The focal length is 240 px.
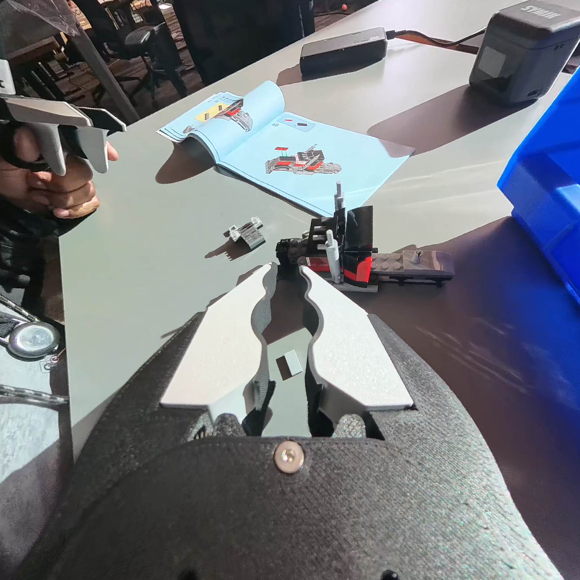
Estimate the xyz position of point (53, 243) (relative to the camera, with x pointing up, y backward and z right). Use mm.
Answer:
(60, -317, -308)

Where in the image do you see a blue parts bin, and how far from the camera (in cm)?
[549,175], 14.5 cm

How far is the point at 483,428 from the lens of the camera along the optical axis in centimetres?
13.2

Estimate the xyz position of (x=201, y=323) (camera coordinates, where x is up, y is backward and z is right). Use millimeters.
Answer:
(-12, -90, -32)

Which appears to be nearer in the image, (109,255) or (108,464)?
(108,464)

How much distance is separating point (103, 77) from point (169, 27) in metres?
4.62

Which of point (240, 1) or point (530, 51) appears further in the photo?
point (240, 1)

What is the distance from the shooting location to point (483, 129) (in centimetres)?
24.9

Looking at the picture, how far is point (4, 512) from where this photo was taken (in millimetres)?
141

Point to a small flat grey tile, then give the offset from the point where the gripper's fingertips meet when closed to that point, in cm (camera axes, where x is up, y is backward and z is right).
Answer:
(290, 362), offset (-6.4, -1.4, 0.2)

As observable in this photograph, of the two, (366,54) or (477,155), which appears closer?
(477,155)

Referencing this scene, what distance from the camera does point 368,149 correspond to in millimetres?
269

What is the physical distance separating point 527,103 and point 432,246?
0.22 m

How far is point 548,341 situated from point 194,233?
0.29 m

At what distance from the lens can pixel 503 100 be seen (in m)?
0.25

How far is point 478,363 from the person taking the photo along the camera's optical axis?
0.15 m

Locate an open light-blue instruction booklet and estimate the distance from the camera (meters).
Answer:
(282, 147), 0.301 meters

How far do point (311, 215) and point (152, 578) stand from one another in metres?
0.23

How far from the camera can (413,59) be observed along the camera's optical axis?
35.0 cm

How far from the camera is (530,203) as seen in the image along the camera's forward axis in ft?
0.50

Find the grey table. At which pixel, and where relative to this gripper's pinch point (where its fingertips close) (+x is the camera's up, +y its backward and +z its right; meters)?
[141,282], offset (-0.008, -0.083, -0.143)
